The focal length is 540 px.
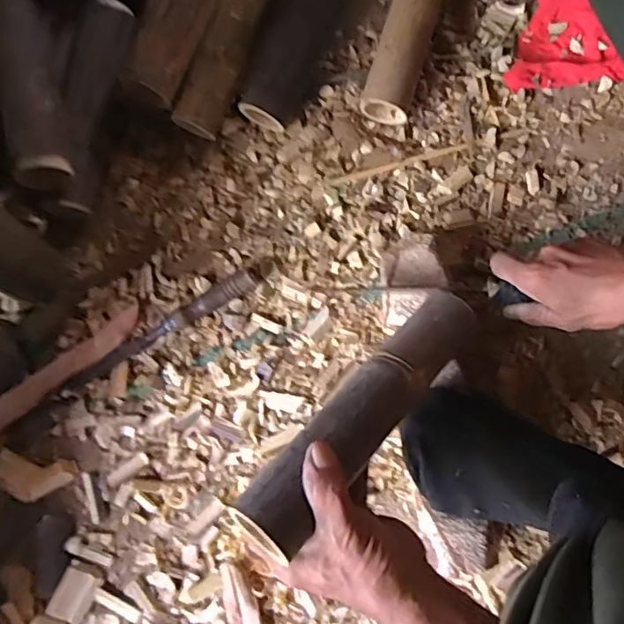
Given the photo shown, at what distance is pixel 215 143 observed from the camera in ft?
2.189

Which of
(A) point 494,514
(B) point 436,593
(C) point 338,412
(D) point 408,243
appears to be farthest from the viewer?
(D) point 408,243

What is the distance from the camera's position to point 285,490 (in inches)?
15.37

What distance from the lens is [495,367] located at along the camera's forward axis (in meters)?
0.567

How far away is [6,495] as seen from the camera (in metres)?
0.650

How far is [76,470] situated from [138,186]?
32.5cm

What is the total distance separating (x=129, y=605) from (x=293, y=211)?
17.67 inches

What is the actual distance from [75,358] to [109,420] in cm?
8.3

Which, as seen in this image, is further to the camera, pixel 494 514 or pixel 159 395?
pixel 159 395

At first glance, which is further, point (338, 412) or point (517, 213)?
point (517, 213)

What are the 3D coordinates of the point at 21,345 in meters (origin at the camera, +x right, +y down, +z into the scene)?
(-0.322, 0.034, 0.675)

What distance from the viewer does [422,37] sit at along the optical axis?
584 mm

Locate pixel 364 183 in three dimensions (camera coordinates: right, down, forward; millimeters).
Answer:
(64, -152, 625)

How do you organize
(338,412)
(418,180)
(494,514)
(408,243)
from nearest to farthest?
(338,412)
(494,514)
(408,243)
(418,180)

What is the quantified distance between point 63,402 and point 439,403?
0.419 meters

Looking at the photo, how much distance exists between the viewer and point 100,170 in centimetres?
68.2

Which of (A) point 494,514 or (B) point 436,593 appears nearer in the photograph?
(B) point 436,593

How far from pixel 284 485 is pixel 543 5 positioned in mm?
595

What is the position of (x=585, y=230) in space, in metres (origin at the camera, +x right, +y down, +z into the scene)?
(0.310, -0.092, 0.570)

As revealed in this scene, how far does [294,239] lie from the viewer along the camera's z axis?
2.098 ft

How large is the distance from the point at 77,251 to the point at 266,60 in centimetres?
31.9

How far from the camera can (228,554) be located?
23.47 inches

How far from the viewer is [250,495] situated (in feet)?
1.284
